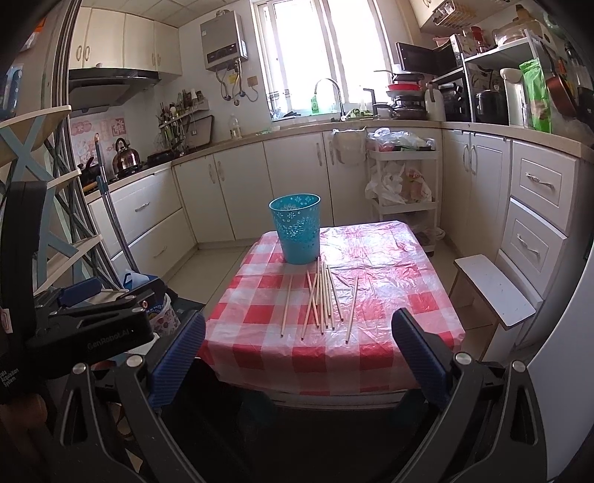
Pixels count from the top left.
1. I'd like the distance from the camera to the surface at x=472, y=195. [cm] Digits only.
85
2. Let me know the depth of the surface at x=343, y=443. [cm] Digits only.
48
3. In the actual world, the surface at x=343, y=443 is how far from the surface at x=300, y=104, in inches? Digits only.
83
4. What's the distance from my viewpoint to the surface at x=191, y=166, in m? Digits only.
1.42
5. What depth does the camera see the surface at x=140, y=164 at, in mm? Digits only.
1348
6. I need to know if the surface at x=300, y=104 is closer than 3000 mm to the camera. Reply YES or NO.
YES
